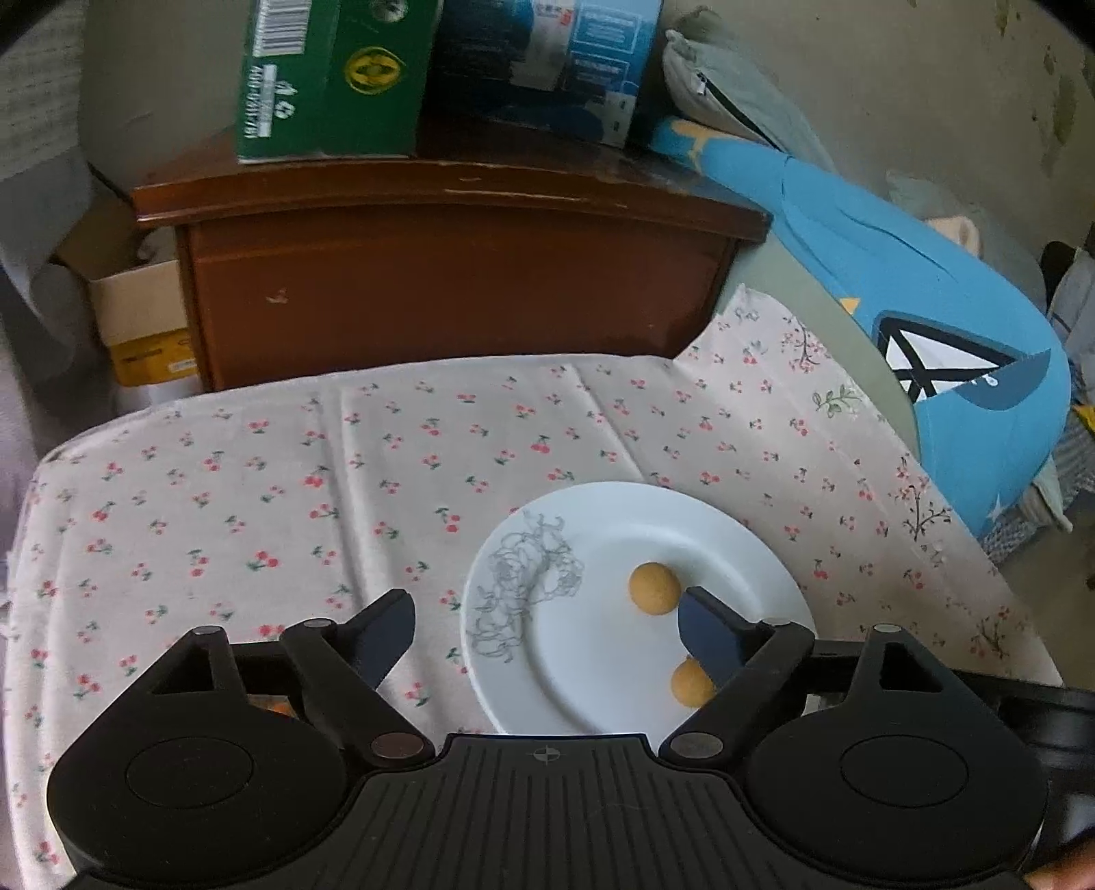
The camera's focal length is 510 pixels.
Question: Which vertical edge of the frame is the closest one to the cardboard box seen at 332,72, right or left? Answer in JSON.
Answer: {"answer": "left"}

Question: From the point of view of a person staring straight into this camera, is the cardboard box seen at 332,72 toward their right or left? Answer in JSON.
Answer: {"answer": "right"}

